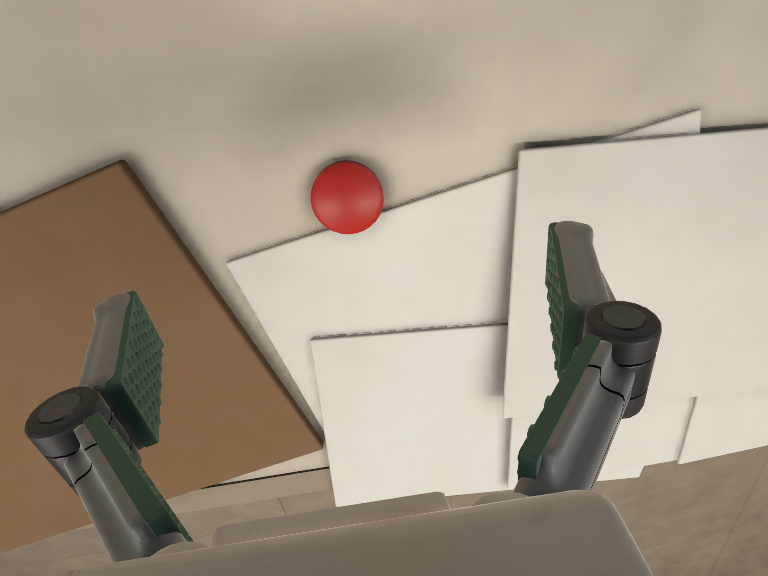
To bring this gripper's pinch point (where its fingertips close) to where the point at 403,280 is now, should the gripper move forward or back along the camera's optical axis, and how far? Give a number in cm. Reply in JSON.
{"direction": "forward", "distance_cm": 9.6}

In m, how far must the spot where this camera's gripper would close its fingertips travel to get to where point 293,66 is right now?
0.106

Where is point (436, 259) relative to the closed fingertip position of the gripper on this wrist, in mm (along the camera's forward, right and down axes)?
(91, 42, -15)

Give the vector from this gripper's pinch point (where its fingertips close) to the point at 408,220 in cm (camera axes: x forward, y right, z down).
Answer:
(7.7, 2.5, -3.4)

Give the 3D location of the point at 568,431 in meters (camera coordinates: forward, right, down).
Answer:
(0.082, 0.034, 0.026)

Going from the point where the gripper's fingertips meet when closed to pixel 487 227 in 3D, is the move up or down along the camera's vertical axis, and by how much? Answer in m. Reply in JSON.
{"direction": "up", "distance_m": 0.031}

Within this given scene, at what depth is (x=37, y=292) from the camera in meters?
0.234

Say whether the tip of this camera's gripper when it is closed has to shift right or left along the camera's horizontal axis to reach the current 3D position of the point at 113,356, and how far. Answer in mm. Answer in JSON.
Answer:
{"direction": "left", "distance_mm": 60}

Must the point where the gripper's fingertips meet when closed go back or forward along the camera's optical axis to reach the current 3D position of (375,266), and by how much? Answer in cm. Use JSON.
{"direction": "forward", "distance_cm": 9.0}

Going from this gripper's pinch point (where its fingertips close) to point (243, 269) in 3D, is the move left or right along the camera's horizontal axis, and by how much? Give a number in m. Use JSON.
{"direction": "left", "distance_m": 0.063}

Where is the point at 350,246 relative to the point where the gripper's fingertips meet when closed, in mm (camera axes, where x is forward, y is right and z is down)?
(82, -5, -21)

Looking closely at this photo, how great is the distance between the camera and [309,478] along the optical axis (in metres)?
0.342

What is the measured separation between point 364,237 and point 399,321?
59 mm

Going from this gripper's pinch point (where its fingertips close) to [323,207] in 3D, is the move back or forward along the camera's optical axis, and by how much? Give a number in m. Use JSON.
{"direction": "forward", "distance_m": 0.062}

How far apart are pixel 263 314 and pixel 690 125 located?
24.2 cm

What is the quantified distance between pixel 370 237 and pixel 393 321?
0.057m

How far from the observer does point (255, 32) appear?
7.37 inches

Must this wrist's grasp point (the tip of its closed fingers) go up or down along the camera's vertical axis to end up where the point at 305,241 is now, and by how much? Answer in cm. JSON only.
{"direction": "up", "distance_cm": 2.4}

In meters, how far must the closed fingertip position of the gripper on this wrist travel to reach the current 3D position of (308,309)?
0.107

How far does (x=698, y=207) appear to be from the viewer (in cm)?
23.7
